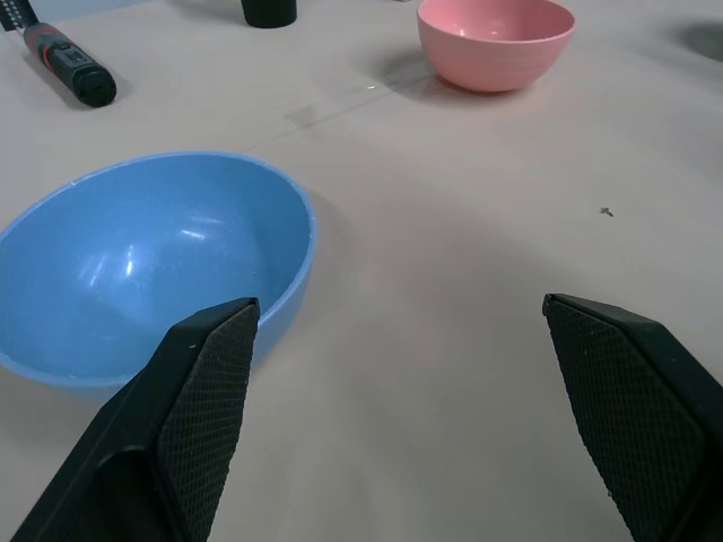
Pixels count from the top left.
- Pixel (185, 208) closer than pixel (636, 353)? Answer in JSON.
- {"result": false}
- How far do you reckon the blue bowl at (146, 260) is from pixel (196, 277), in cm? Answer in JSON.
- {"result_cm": 3}
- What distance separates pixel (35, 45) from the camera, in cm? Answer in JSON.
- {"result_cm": 44}
